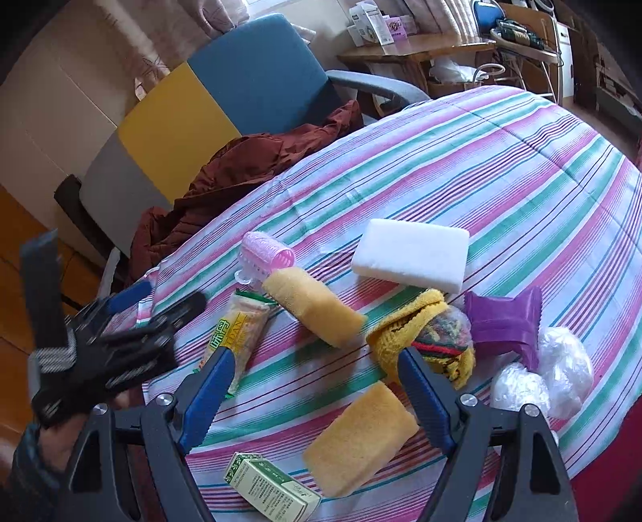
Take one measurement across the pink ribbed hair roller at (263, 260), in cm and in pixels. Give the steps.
True size: about 5.7 cm
Edge pixels: (251, 286), (274, 239)
Size in pixels = sqrt((274 - 251)^2 + (286 - 239)^2) = 52 px
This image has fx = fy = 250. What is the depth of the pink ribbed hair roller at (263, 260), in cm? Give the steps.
Depth = focal length * true size / size in pixels = 250 * 5.7 / 52 = 27.4 cm
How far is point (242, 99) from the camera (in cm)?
65.6
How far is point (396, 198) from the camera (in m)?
0.255
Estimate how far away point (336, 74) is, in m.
0.646
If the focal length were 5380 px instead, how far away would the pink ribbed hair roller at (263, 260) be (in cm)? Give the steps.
Depth = focal length * true size / size in pixels = 5380 * 5.7 / 52 = 589.7 cm
